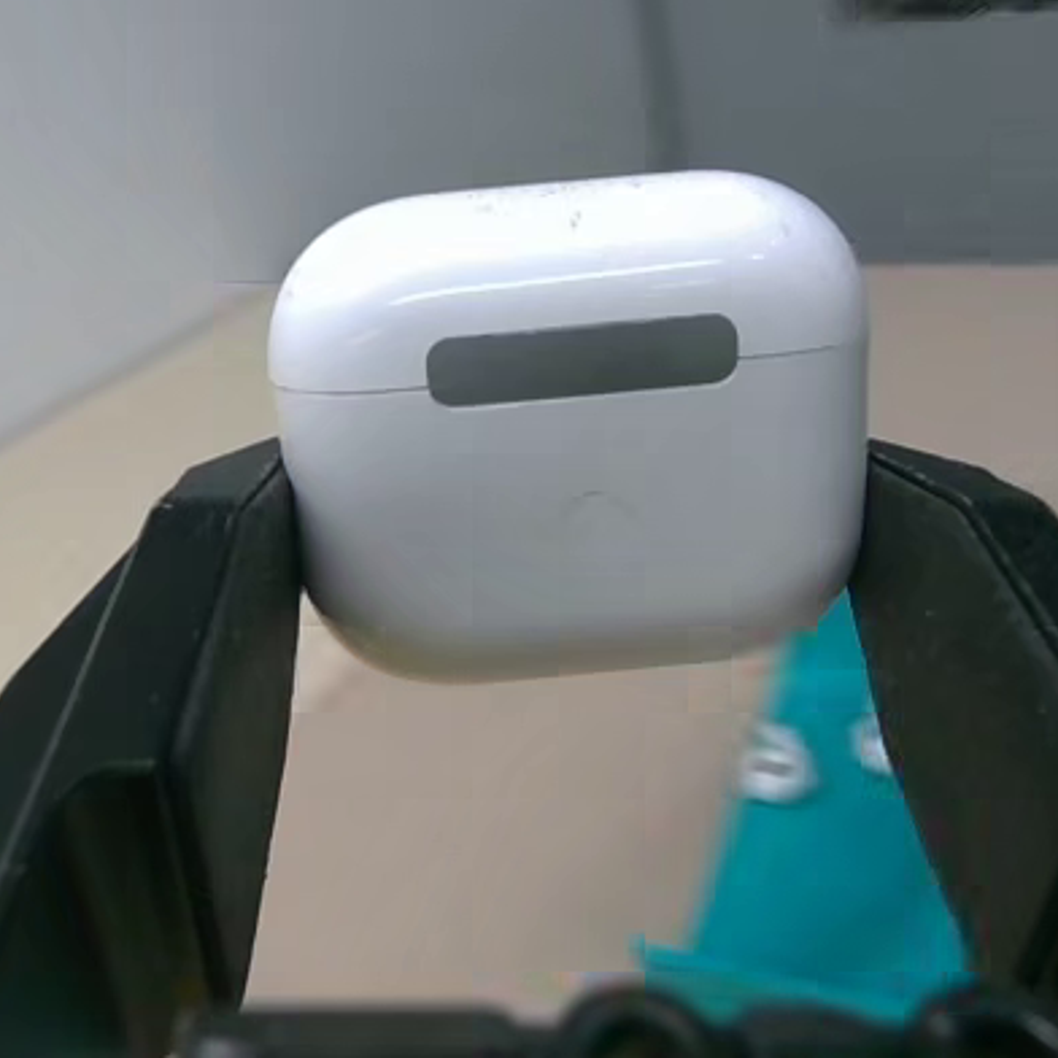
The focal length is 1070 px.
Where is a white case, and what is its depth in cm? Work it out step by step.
Position in the image: (576, 403)
Edges: (285, 452), (863, 402)
Apparent size = √((863 − 285)² + (452 − 402)²) = 580 px
True size ≈ 4.7 cm
Distance from the camera = focal length × true size / apparent size = 1070 × 4.7 / 580 = 8.7 cm
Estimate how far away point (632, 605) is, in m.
0.089
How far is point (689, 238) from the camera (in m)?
0.083
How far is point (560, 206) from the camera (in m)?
0.087
